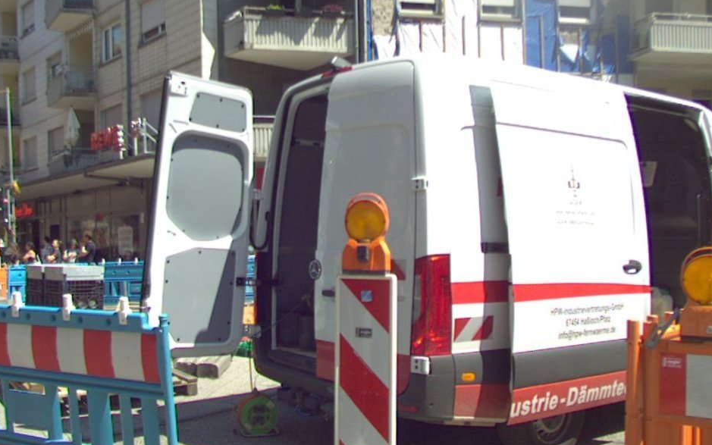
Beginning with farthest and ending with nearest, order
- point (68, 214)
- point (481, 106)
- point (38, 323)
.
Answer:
point (68, 214) > point (38, 323) > point (481, 106)

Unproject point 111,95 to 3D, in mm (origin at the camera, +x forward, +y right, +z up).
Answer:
(24229, -8059, 4057)

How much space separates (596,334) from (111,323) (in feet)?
17.8

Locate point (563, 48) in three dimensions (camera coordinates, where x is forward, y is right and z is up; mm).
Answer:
(4591, 1189, 980)

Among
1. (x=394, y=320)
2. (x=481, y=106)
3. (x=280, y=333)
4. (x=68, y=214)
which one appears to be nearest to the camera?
(x=481, y=106)

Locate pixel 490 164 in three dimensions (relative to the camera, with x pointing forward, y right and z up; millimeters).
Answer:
(4152, 704, 302)

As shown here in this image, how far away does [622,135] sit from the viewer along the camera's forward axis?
4.82 m

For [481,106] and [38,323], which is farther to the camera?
[38,323]

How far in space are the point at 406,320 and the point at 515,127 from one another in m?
1.23

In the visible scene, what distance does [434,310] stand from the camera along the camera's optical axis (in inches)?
130

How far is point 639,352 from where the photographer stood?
4687 mm

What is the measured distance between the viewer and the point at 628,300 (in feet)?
15.2

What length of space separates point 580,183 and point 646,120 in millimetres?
941

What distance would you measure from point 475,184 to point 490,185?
0.10 metres

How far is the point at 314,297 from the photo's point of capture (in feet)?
18.6

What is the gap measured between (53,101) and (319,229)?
84.4 ft

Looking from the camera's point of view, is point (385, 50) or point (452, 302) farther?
point (385, 50)

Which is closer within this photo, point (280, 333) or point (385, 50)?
point (385, 50)

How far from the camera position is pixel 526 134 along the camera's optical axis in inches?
175

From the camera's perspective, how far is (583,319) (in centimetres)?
434

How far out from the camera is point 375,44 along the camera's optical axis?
478 centimetres

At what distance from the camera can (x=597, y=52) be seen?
483 cm

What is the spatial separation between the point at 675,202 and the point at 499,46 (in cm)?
170
